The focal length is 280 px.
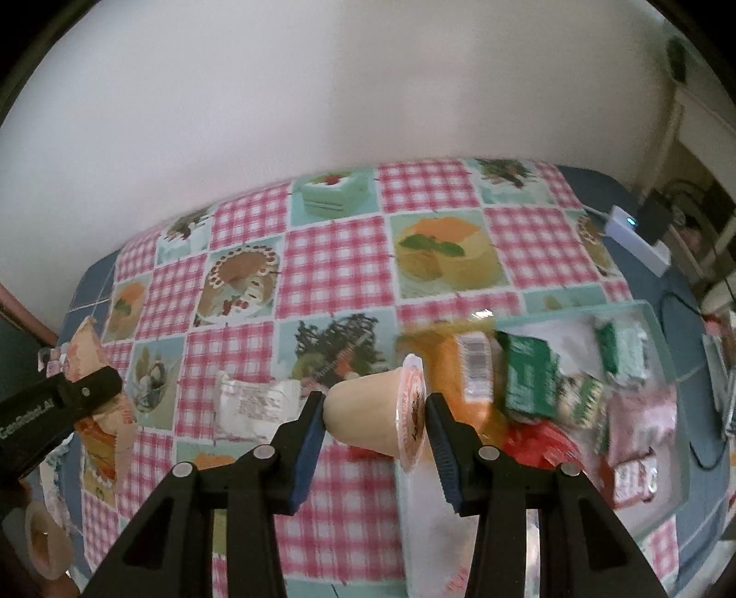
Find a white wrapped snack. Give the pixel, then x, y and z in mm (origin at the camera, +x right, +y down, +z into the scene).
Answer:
[255, 404], at (-101, 70, 224)

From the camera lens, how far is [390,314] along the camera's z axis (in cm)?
26.8

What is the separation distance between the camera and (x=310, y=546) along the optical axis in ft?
0.578

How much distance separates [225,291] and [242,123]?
24.8 cm

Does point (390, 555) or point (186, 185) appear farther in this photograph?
point (186, 185)

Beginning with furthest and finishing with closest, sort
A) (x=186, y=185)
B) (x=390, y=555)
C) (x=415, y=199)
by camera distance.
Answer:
(x=186, y=185) → (x=415, y=199) → (x=390, y=555)

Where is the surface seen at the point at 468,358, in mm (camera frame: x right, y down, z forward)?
(65, 23, 185)

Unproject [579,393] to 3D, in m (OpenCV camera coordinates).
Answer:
(0.170, 0.057, 0.182)

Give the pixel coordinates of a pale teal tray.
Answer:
(664, 351)

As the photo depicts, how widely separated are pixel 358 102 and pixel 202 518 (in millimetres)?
427

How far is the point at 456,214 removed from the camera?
312 millimetres

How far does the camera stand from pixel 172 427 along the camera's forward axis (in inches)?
9.38

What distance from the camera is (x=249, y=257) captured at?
328mm

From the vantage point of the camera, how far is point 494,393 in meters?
0.191

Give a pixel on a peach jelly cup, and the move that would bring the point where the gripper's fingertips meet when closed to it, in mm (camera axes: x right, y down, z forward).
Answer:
(375, 414), offset (0, -6, -36)

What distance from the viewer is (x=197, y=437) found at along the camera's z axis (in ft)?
0.759

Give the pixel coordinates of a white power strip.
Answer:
(637,239)

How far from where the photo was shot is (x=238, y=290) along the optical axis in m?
0.307

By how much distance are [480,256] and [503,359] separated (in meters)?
0.124

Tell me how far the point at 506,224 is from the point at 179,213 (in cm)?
53.4

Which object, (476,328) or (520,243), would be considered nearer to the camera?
(476,328)
